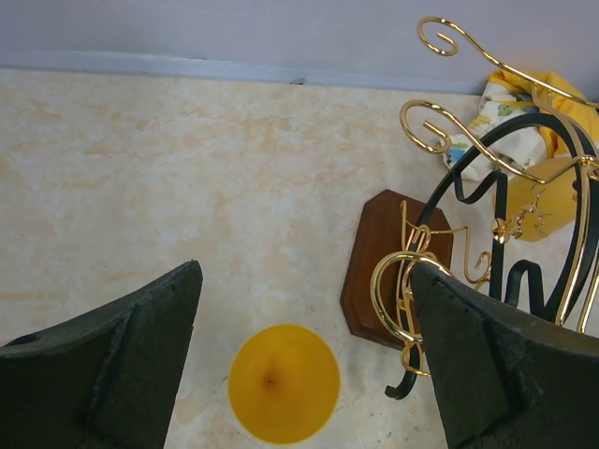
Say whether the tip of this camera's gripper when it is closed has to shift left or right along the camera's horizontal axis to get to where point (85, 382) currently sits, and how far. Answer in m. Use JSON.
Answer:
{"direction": "left", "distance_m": 0.045}

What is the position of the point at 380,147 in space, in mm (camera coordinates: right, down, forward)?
(120, -123, 579)

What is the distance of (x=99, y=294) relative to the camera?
0.417m

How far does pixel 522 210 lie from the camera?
28.3cm

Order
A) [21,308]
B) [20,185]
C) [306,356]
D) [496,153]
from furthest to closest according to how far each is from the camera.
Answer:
[496,153] > [20,185] > [21,308] > [306,356]

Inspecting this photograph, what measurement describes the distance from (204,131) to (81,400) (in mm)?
497

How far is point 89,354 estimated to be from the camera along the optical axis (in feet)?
0.245

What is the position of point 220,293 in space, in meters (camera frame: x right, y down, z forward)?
(-0.102, 0.083, 0.444)

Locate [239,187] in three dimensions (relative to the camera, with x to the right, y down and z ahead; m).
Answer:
(-0.090, -0.052, 0.504)

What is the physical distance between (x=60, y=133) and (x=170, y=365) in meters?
0.494

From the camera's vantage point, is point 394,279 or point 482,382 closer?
point 482,382

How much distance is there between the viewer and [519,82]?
633mm

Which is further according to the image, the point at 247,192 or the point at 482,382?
the point at 247,192

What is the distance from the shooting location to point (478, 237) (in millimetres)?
549

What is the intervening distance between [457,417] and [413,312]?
0.353 m

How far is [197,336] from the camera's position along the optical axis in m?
0.420

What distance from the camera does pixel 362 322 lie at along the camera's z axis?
1.469 ft

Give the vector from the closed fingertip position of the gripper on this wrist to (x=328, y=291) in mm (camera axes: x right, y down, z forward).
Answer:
(29, 66, 321)

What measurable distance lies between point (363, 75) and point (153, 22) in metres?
0.337

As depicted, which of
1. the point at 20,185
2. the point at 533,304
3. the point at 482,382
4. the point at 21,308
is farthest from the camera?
the point at 20,185

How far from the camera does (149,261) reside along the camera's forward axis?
1.451 feet

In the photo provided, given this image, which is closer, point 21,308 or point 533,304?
point 533,304

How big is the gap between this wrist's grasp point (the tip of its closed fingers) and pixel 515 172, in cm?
20.0

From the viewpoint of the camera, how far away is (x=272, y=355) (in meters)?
0.291

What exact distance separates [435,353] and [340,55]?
57.0 centimetres

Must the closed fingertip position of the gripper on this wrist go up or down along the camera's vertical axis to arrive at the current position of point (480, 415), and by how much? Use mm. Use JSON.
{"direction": "down", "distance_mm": 29}

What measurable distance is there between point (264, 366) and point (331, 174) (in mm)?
323
